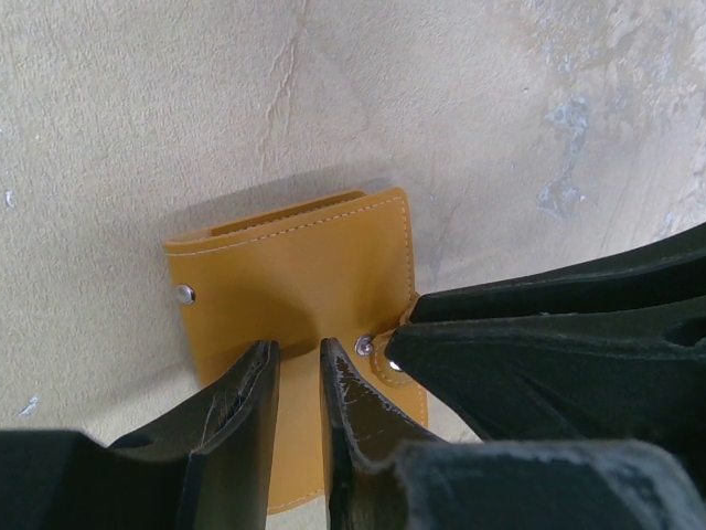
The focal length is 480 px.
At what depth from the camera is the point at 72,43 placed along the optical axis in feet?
0.37

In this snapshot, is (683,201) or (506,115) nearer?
(506,115)

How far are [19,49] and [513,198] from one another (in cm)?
18.8

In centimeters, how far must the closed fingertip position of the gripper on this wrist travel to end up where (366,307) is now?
2.8

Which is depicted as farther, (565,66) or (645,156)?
(645,156)

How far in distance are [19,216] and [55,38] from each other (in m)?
0.04

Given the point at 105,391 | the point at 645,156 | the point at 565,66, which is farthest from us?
the point at 645,156

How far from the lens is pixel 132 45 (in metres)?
0.12

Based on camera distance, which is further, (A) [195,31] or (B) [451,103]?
(B) [451,103]

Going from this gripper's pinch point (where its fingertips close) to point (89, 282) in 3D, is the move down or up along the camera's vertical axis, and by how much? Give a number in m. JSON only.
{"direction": "up", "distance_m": 0.022}

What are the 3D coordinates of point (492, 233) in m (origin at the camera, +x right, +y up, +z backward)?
(0.062, 0.014, -0.216)

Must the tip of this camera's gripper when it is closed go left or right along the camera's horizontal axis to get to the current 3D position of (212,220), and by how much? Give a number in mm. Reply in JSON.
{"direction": "left", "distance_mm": 26}

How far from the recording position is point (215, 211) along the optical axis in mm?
144

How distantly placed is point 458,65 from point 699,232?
0.329 ft

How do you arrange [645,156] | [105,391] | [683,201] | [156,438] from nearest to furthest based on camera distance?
[156,438], [105,391], [645,156], [683,201]

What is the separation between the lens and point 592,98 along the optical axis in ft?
0.76

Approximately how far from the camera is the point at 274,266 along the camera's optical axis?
0.14m

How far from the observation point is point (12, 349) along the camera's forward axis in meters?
0.12

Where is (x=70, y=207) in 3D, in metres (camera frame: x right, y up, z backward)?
(-0.076, 0.015, -0.122)

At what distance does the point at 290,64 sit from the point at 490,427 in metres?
0.12

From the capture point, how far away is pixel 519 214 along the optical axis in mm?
223

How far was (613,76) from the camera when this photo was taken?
0.777 feet

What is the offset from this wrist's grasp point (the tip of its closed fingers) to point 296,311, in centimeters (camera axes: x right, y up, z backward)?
(-0.1, 1.2, -0.1)

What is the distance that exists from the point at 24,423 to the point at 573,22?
256 mm

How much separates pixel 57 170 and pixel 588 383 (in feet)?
0.47

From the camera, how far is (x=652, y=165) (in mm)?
275

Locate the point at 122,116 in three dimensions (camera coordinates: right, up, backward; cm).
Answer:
(-6.2, 4.0, -12.4)
